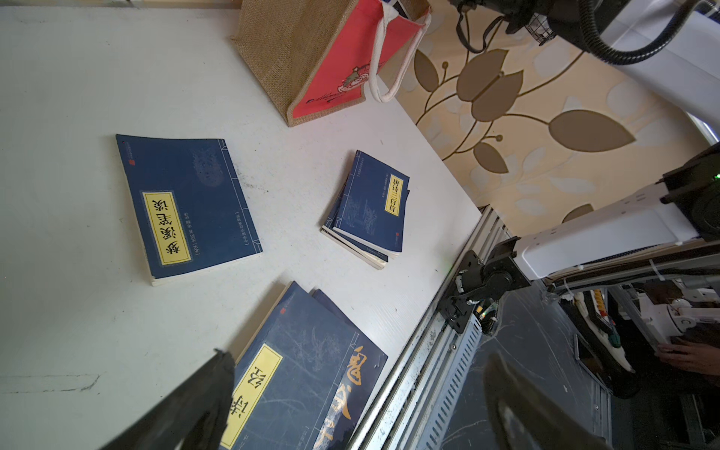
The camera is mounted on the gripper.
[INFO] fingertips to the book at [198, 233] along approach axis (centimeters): 22.4
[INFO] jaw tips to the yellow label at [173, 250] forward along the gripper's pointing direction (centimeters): 19.4
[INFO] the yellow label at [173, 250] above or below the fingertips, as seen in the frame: above
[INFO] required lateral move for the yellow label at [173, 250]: left
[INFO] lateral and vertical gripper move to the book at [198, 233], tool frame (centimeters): left by 20.9 / down by 7.0
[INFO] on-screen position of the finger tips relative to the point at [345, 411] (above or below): above
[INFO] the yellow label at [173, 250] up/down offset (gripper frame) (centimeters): down by 7.6
